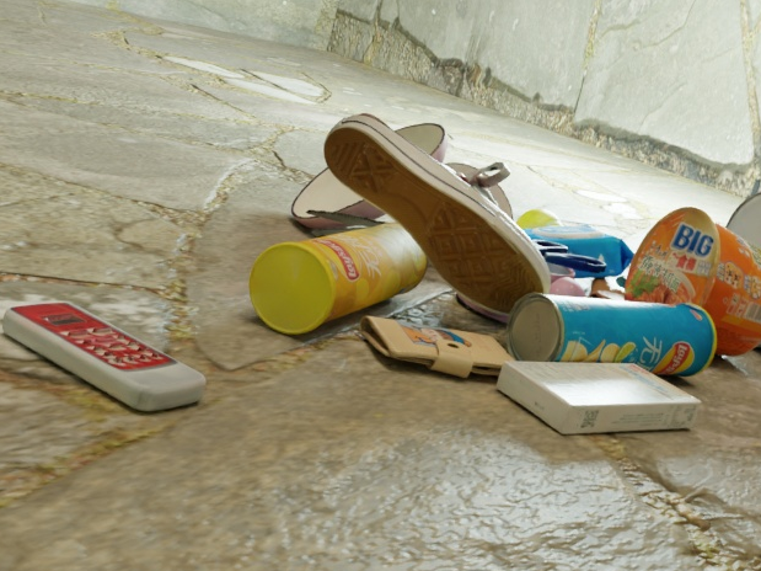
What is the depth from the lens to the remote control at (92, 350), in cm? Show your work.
Opposite edges: (13, 308), (192, 404)
Actual size across the view ≈ 12.6 cm
Size in pixels = √((192 − 13)² + (404 − 308)²) = 203 px
Focal length ≈ 1130 px
Depth = focal length × actual size / size in pixels = 1130 × 12.6 / 203 = 70.1 cm
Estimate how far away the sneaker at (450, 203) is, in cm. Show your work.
Opposite edges: (343, 118), (529, 293)
Actual size across the view ≈ 22.8 cm
Size in pixels = √((529 − 343)² + (293 − 118)²) = 255 px
Depth = focal length × actual size / size in pixels = 1130 × 22.8 / 255 = 101.0 cm
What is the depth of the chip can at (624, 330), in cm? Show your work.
Opposite edges: (507, 327), (716, 342)
Actual size across the view ≈ 18.9 cm
Size in pixels = √((716 − 507)² + (342 − 327)²) = 210 px
Depth = focal length × actual size / size in pixels = 1130 × 18.9 / 210 = 101.7 cm
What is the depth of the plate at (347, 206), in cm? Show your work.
Opposite edges: (291, 218), (447, 135)
Actual size across the view ≈ 19.5 cm
Size in pixels = √((447 − 291)² + (218 − 135)²) = 177 px
Depth = focal length × actual size / size in pixels = 1130 × 19.5 / 177 = 124.5 cm
